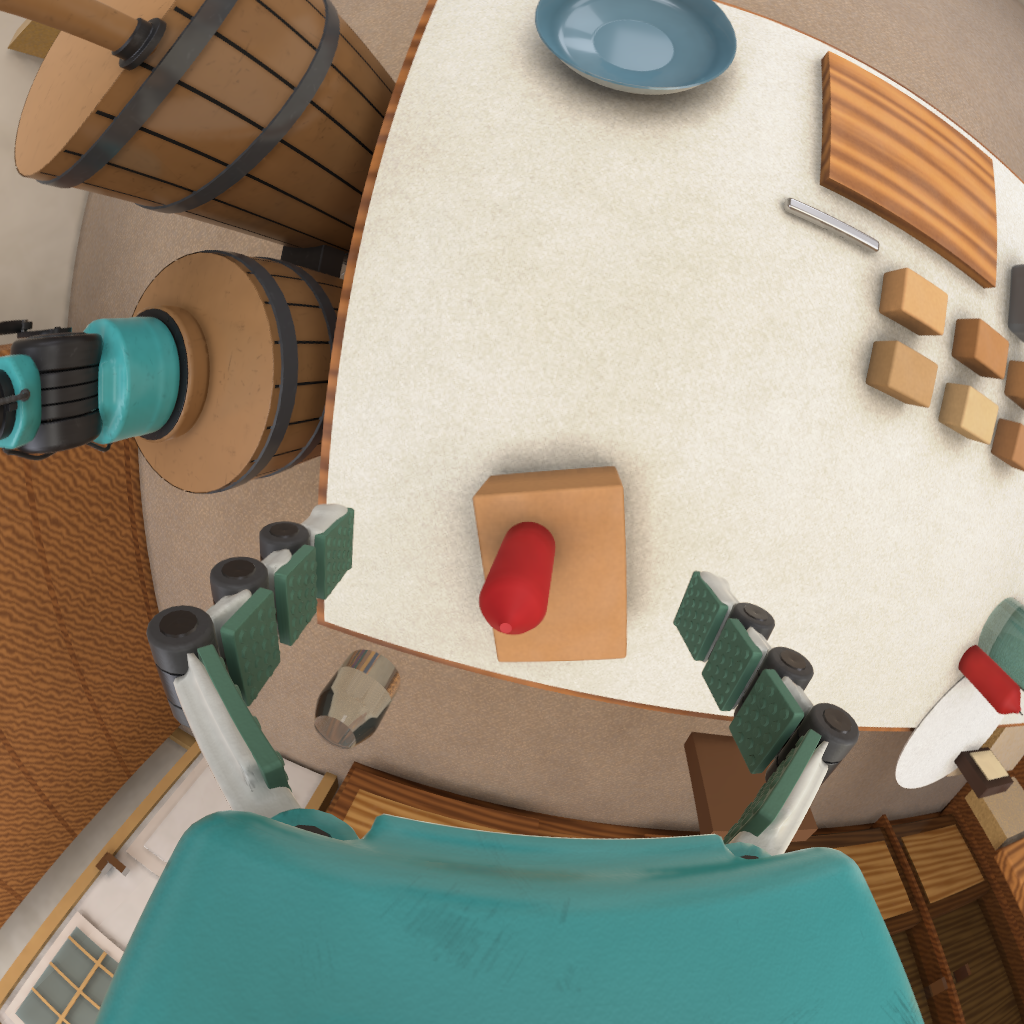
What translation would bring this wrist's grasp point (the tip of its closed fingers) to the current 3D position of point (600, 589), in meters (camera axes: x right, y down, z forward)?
(0.082, 0.056, 0.278)

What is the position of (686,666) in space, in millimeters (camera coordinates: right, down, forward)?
(230, 203, 538)

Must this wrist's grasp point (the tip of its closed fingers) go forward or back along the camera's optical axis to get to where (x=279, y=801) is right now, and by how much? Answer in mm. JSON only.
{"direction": "back", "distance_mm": 97}

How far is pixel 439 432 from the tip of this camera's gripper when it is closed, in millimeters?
367

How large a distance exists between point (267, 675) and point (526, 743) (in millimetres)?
1708

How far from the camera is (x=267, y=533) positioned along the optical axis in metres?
0.11

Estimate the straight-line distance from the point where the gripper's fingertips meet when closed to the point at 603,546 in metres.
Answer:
0.28

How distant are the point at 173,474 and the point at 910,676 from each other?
4.015 feet

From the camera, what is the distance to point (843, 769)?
1.44m

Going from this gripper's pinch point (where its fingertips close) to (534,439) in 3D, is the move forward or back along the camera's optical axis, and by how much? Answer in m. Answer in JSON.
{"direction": "forward", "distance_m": 0.328}

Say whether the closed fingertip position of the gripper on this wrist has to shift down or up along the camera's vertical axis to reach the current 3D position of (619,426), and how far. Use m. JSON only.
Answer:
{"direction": "up", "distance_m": 0.110}

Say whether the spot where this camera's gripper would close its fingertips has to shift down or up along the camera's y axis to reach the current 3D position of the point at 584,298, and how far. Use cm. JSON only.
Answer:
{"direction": "up", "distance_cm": 23.9}

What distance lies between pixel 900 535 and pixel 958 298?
0.34m

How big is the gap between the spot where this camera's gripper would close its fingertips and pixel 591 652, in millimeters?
338

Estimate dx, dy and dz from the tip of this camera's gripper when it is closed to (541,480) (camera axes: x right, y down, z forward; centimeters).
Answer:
(2.5, -5.1, 29.4)

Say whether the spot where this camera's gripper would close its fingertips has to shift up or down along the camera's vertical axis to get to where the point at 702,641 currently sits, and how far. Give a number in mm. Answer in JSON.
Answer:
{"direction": "down", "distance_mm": 22}

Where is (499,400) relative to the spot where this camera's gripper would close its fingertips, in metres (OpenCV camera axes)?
(-0.017, -0.138, 0.320)

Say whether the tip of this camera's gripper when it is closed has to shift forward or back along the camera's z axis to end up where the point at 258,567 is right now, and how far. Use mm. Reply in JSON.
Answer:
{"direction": "back", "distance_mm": 53}

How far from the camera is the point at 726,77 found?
302 millimetres

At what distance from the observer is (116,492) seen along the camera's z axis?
1.36 m
